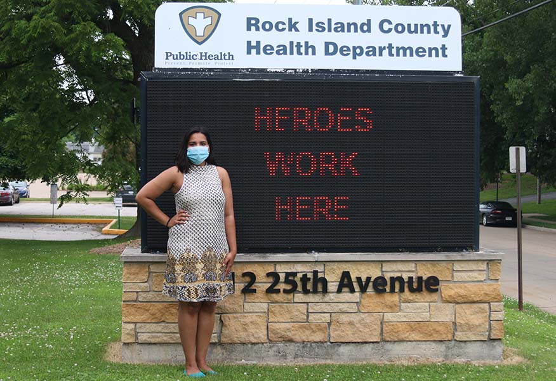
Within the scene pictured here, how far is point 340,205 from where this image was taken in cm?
566

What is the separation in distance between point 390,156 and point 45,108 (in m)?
13.4

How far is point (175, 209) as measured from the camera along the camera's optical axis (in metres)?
5.52

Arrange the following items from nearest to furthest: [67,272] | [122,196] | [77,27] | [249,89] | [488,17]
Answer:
[249,89], [67,272], [77,27], [488,17], [122,196]

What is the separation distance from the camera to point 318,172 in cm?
562

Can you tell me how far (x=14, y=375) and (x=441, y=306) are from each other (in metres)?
3.52

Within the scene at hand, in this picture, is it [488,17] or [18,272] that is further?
[488,17]

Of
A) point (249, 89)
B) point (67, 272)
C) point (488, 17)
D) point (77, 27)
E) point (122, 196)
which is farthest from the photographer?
point (122, 196)

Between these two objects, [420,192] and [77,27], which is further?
[77,27]

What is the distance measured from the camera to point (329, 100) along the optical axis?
565 cm

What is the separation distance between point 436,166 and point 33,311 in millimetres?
5214

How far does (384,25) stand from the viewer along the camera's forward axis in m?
5.90

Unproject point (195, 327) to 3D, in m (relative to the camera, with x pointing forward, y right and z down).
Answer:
(5.29, -0.64, 1.07)

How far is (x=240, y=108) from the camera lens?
5590 millimetres

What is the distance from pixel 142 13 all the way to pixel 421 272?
12436mm

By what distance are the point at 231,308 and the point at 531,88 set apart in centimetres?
2062

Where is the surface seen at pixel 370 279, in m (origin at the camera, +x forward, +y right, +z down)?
(5.77, 0.79, 0.75)

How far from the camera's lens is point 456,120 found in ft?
19.0

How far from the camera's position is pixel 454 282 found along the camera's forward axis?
584 centimetres

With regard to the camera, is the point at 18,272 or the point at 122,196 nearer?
the point at 18,272

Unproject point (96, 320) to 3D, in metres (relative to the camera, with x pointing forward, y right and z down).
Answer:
(7.68, -2.05, 1.47)

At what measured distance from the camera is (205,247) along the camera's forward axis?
5117mm

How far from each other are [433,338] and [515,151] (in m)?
5.91
